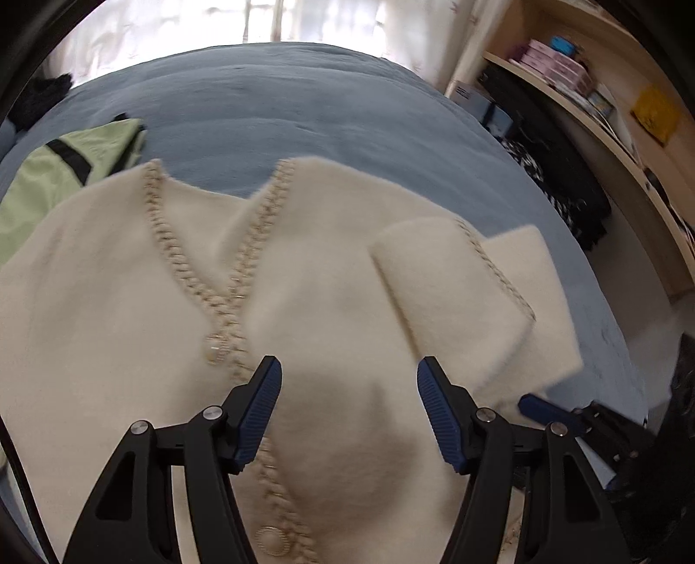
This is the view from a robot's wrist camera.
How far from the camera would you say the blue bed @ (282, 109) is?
about 34.7cm
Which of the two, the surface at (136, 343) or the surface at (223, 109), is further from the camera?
the surface at (223, 109)
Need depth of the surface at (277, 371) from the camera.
about 10.9cm
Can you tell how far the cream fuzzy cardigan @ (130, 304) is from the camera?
about 14.7cm
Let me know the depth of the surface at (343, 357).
about 17.2cm
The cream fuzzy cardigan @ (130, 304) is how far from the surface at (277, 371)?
about 13.2cm
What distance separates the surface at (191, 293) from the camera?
about 16.4cm
